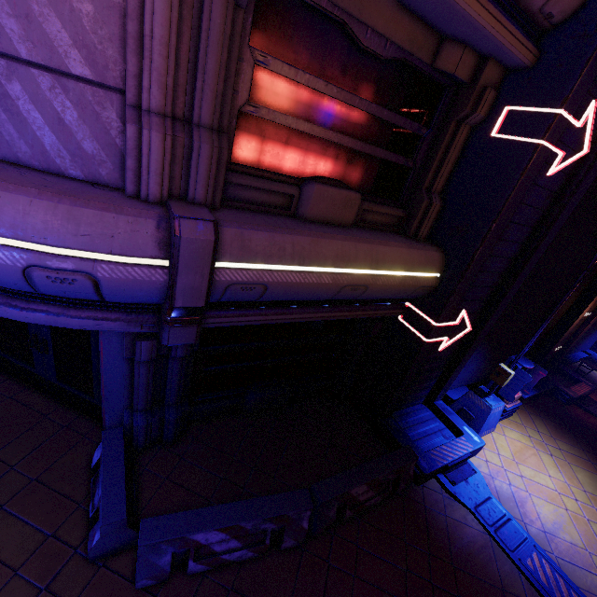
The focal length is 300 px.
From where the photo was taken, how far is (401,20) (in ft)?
13.5

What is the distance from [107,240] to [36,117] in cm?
157

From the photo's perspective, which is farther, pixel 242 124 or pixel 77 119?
pixel 242 124

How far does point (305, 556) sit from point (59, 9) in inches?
299

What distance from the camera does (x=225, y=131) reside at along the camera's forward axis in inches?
145

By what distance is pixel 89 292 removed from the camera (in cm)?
324

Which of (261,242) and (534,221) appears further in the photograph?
(534,221)

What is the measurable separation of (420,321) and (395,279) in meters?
1.61

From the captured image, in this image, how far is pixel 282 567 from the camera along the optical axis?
468cm

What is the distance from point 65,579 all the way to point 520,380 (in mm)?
10558

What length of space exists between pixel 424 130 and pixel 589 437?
11427 mm

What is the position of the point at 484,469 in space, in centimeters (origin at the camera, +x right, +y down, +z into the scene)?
(466, 428, 747)

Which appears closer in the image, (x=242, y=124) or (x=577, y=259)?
(x=242, y=124)

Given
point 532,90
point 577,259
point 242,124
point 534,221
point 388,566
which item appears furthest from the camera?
point 577,259

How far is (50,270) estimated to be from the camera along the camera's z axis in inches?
116

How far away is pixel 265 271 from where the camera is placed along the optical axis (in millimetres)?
3975

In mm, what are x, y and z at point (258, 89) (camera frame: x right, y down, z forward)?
(-518, -2738, 3902)

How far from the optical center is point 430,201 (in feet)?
18.9

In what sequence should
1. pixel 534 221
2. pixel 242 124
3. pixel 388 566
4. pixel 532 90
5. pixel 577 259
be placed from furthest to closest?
pixel 577 259, pixel 534 221, pixel 388 566, pixel 532 90, pixel 242 124

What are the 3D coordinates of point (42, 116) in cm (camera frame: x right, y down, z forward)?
(-269, -192, 313)

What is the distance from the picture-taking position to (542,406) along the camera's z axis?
10688 millimetres

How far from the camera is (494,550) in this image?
5.80 metres

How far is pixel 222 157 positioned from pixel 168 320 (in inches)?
84.2
